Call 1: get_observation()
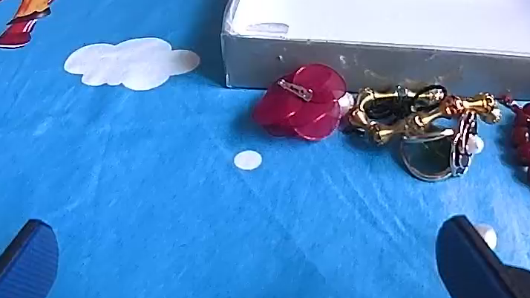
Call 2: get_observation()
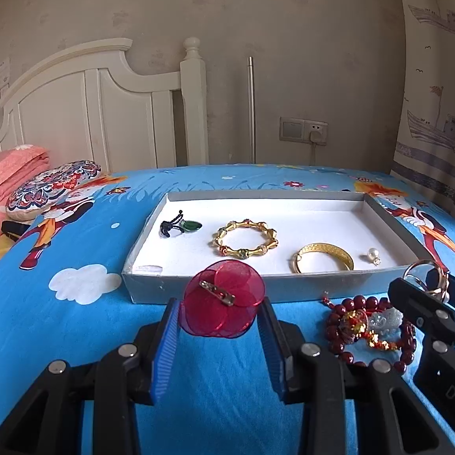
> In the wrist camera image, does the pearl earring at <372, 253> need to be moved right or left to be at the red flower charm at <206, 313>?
Left.
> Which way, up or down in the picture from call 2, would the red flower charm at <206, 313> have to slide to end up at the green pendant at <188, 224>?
Up.
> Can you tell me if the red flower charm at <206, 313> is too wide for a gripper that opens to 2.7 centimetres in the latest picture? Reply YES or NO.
YES.
